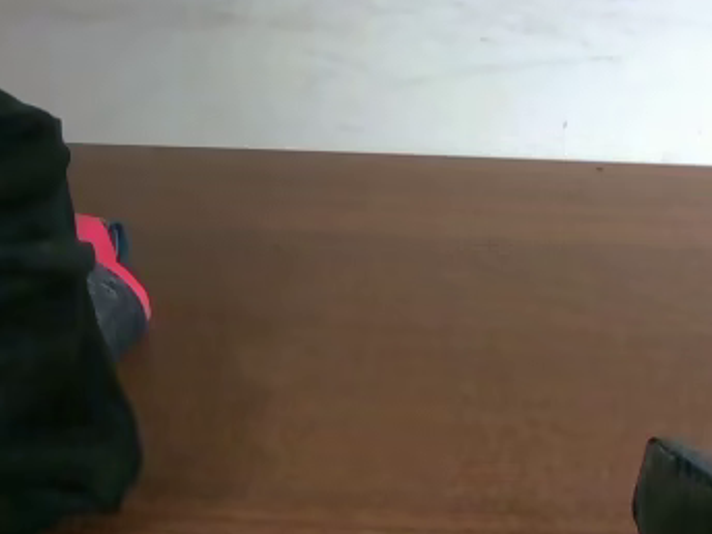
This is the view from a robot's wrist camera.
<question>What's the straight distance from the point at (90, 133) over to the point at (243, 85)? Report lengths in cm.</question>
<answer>16.1 cm</answer>
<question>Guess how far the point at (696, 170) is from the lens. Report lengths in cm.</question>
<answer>60.1 cm</answer>
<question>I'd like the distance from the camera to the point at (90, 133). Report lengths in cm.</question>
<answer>62.7 cm</answer>
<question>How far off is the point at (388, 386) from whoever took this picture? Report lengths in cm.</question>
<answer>36.0 cm</answer>
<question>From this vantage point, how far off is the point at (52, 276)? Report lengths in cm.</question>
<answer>25.2 cm</answer>
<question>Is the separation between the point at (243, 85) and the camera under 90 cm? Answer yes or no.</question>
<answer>yes</answer>
